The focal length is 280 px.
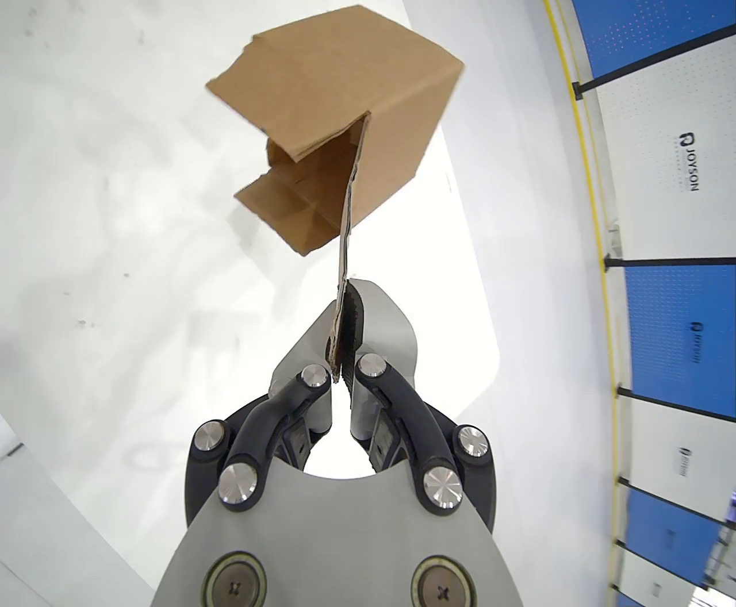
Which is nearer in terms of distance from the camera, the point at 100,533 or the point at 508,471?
the point at 100,533

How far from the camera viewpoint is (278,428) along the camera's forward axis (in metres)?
0.07

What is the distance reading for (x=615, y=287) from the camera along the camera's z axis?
2235 millimetres

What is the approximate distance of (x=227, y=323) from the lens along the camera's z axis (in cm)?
30.1

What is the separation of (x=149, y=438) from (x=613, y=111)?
2.90 meters

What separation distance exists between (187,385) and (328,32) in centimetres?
31.6

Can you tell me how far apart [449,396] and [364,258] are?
27.6 centimetres

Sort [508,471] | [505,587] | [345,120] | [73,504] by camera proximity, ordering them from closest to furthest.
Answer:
[505,587] < [345,120] < [73,504] < [508,471]

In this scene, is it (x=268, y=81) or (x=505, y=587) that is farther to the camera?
(x=268, y=81)

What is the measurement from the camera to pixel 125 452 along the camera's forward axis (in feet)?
0.85

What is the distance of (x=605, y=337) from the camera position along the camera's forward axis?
2.23 metres

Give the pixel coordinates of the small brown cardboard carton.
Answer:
(369, 97)

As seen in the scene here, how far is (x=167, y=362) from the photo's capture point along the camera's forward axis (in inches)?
10.88

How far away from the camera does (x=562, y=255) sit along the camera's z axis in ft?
5.94

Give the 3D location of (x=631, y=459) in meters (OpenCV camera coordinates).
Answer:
(3.095, 1.818, 2.717)

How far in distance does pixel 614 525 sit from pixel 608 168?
11.908ft

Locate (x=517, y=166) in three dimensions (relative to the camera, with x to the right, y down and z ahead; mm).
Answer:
(954, -738, 1534)

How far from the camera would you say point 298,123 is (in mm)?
109
